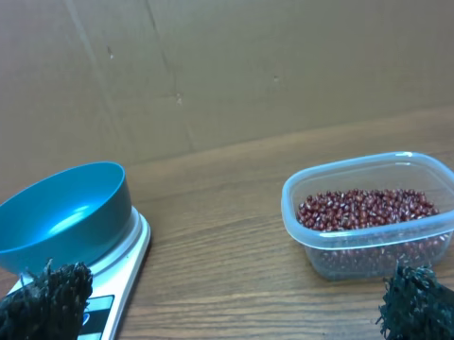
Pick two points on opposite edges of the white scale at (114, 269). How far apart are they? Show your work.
Actual span: about 5.0 cm
Opposite edges: (90, 267), (132, 283)
Apparent span = sqrt((132 - 90)^2 + (283 - 267)^2) = 45 px
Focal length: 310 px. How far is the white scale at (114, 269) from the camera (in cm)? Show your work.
Distance from the camera = focal length * actual span / apparent span = 310 * 5.0 / 45 = 34.4 cm
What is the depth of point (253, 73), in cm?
57.0
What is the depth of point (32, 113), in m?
0.625
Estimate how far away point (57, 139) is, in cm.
65.0
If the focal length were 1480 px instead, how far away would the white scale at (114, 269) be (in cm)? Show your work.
Distance from the camera = focal length * actual span / apparent span = 1480 * 5.0 / 45 = 164.4 cm
